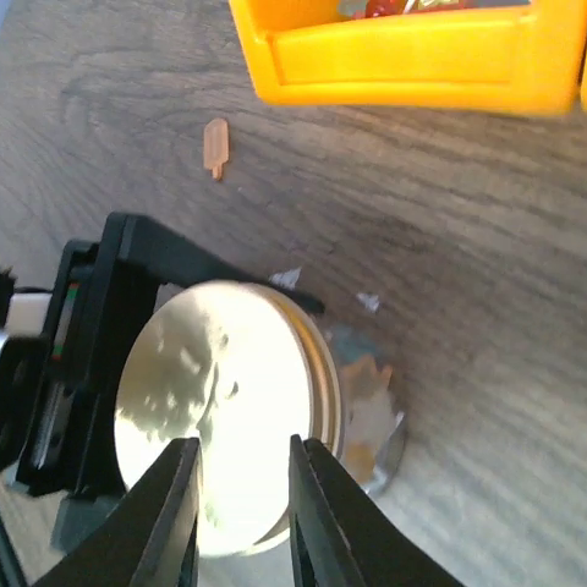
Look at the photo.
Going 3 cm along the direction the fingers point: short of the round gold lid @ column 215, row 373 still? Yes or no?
Yes.

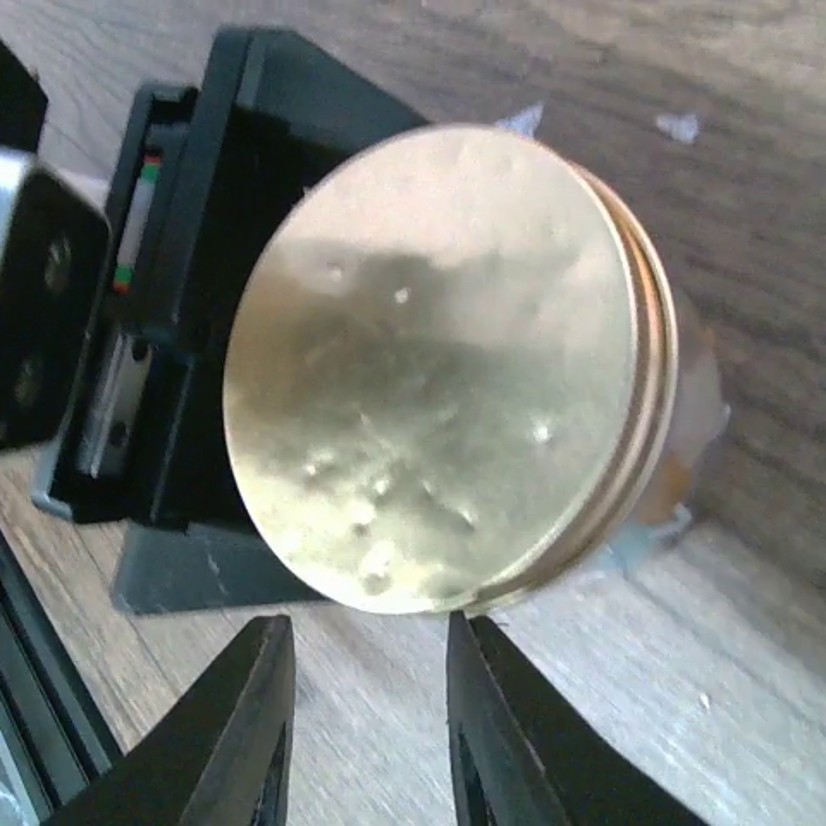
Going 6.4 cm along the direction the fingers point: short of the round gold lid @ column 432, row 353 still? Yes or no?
No.

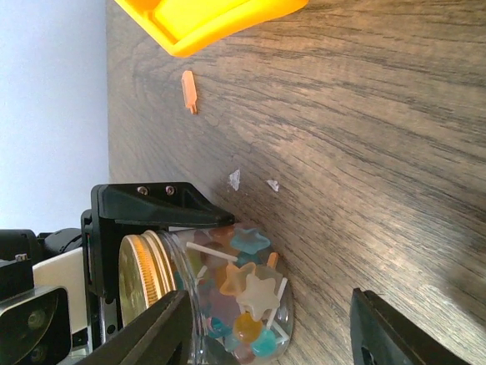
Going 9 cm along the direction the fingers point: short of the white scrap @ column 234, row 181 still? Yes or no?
Yes.

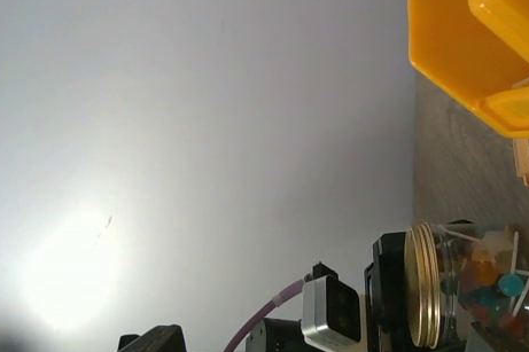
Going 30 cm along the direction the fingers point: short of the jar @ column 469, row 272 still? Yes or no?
No.

